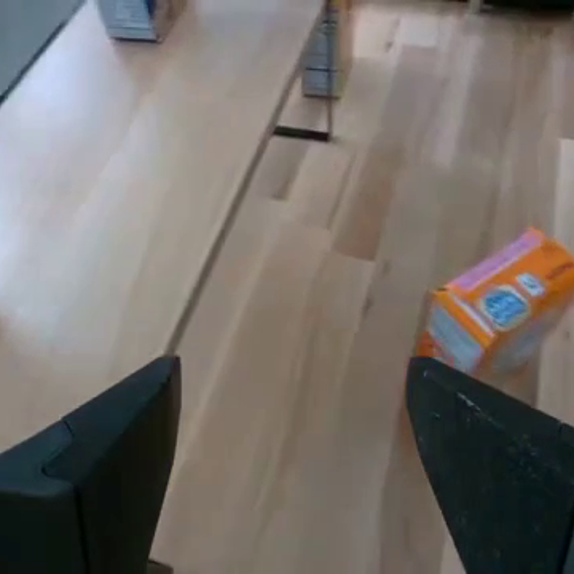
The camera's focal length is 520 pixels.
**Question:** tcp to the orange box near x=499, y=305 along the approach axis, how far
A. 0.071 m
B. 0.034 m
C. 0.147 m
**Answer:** C. 0.147 m

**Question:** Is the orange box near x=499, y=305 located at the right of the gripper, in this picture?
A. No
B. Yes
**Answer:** B. Yes

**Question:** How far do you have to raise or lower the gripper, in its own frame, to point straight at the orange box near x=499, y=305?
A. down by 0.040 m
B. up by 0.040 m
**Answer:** A. down by 0.040 m

